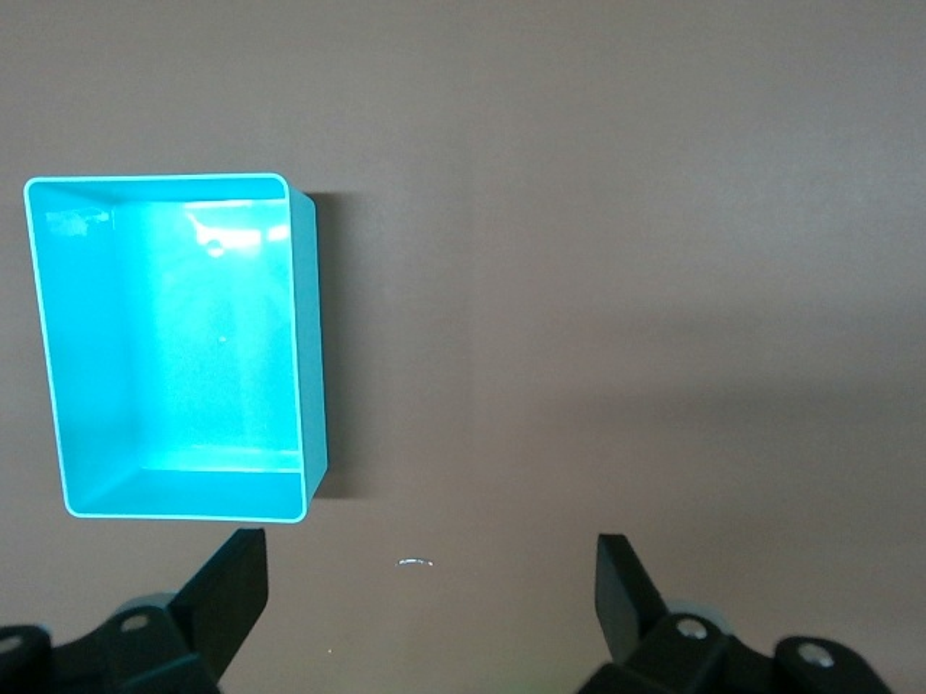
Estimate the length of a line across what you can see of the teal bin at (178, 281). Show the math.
Physical size ≈ 25.4 cm
Edges: (47, 355), (320, 342)
Size in the image = √((320 − 47)² + (355 − 342)²) = 273 px
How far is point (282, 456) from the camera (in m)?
0.630
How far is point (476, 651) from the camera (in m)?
0.659
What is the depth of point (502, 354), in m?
0.599
